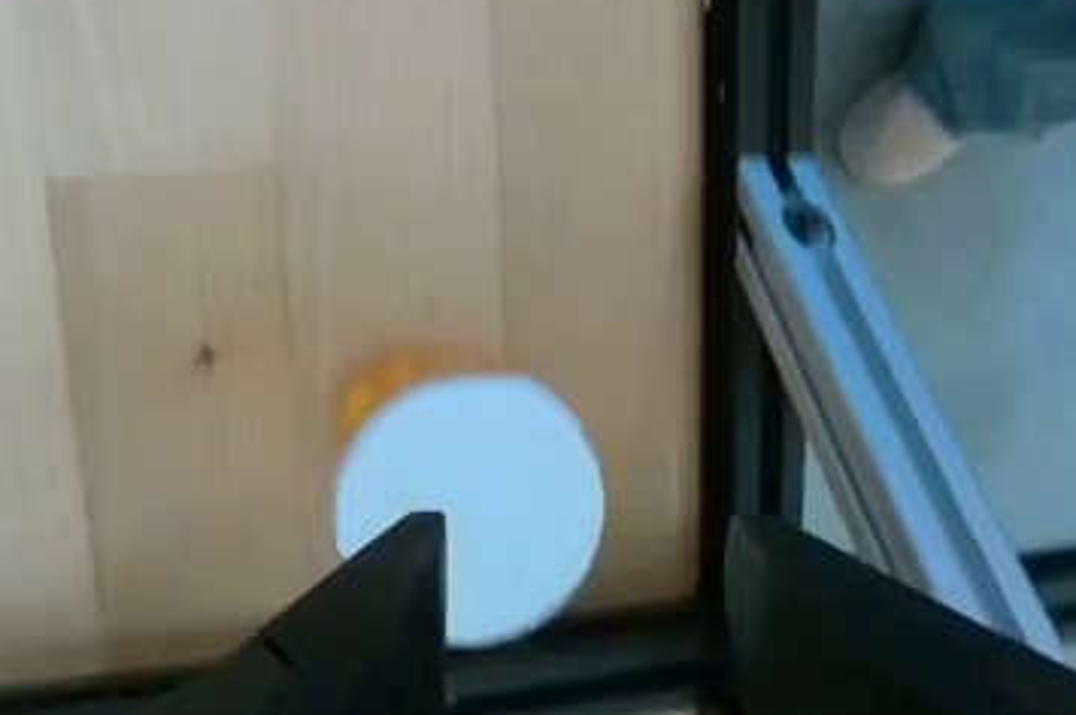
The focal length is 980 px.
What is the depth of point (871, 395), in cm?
19.6
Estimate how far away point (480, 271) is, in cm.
22.2
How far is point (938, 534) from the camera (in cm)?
17.9
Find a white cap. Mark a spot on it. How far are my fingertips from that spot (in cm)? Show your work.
Where the fingertips would meet: at (580, 562), depth ≈ 11.0 cm
White cap: at (471, 452), depth ≈ 15.9 cm
Forward = object depth - fingertip depth = 15.9 - 11.0 = 4.9 cm
Right of the fingertips ≈ -1.3 cm
Down from the fingertips ≈ -0.9 cm
Total distance = √(forward² + right² + down²) = √(4.9² + (-1.3)² + (-0.9)²) = 5.1 cm
